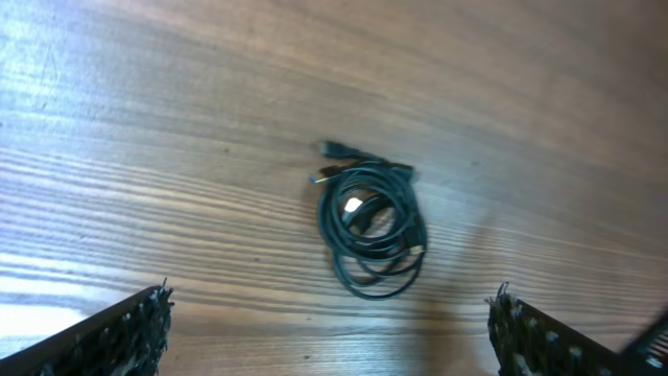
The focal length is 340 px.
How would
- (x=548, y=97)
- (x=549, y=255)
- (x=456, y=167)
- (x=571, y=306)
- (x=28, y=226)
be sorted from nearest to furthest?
(x=28, y=226)
(x=456, y=167)
(x=548, y=97)
(x=549, y=255)
(x=571, y=306)

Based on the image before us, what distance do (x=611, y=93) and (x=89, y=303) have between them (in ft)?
2.226

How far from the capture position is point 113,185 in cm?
28.2

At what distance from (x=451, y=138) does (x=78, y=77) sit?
36.3 cm

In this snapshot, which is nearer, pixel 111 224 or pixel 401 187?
pixel 111 224

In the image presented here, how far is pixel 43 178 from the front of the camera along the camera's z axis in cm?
26.5

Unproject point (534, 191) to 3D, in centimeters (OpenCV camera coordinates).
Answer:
(26.9, 0.3, 45.2)

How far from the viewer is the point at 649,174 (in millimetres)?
535

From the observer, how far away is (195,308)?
31.9 centimetres

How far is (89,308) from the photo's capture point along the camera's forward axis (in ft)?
0.946

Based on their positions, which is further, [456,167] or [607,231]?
[607,231]

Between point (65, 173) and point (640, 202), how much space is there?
2.477 feet

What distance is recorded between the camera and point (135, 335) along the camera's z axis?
0.261ft

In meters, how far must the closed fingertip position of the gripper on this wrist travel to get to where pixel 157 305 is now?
0.047

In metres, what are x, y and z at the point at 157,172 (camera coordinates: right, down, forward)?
(-0.154, -0.014, 0.293)

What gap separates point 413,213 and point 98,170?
11.50 inches

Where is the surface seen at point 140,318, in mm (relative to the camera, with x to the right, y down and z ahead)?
(-47, 31, 81)

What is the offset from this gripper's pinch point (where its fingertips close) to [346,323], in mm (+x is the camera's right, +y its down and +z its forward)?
(14, 116, 283)

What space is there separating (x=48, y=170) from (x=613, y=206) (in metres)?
0.702

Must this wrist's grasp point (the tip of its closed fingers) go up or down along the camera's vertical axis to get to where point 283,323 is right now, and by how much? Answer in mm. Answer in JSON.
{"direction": "down", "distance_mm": 106}

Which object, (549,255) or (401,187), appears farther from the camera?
(549,255)

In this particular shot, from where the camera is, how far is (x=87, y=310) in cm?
28.8

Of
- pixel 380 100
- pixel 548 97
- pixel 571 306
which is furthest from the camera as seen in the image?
pixel 571 306

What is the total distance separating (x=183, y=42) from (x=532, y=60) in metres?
0.403

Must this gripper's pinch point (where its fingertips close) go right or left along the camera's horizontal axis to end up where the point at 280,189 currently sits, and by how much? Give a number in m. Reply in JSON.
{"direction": "left", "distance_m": 0.052}

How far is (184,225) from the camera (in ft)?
1.003

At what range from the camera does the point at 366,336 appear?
390mm
